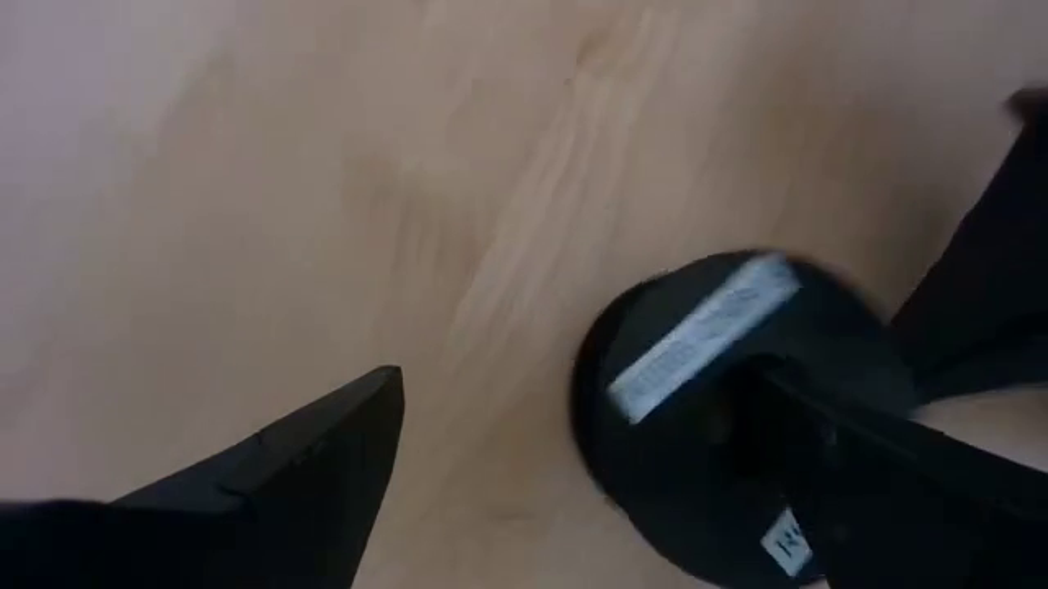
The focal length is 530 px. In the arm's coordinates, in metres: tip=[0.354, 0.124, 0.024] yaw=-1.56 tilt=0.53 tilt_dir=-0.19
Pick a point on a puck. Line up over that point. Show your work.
Puck: at (719, 385)
Going straight down, the gripper lands at: (557, 392)
Offset right in the picture ≈ 0.027 m
Offset up in the picture ≈ 0.001 m
Picture right, in the arm's axes = (cos(yaw), sin(yaw)) = (cos(-1.56), sin(-1.56)) = (0.011, -1.000)
Picture up, in the arm's axes = (-sin(yaw), cos(yaw)) = (1.000, 0.011)
Move = offset right × picture right + offset up × picture up = 0.027 × (0.011, -1.000) + 0.001 × (1.000, 0.011) = (0.001, -0.027) m
New position = tip + move = (0.354, 0.124) + (0.001, -0.027) = (0.355, 0.097) m
Length of the move = √(0.001² + (-0.027)²) = 0.027 m
Lined up already (within 0.02 m)? 0.027 ≥ 0.02, so no
